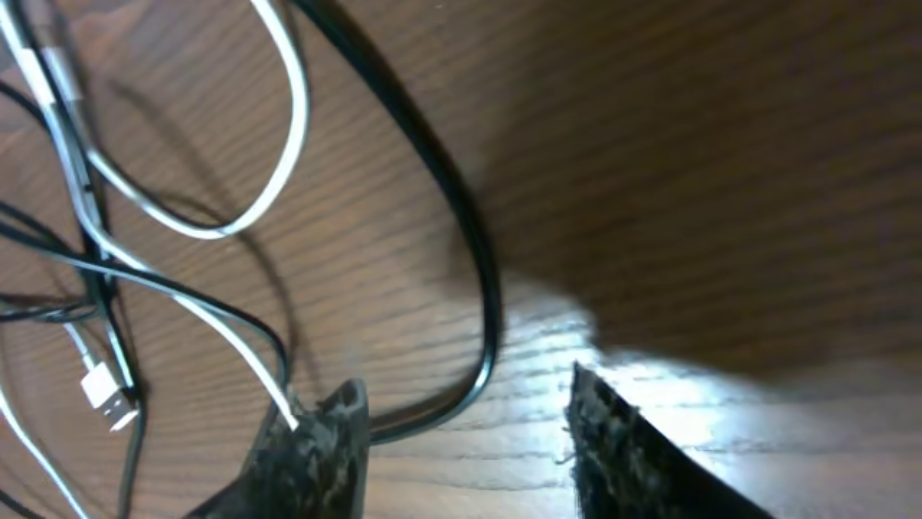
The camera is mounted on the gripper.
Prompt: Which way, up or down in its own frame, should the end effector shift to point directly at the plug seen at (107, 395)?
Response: Down.

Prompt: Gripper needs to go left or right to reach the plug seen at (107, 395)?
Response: Left.

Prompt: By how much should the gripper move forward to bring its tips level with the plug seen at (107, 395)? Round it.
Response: About 0.08 m.

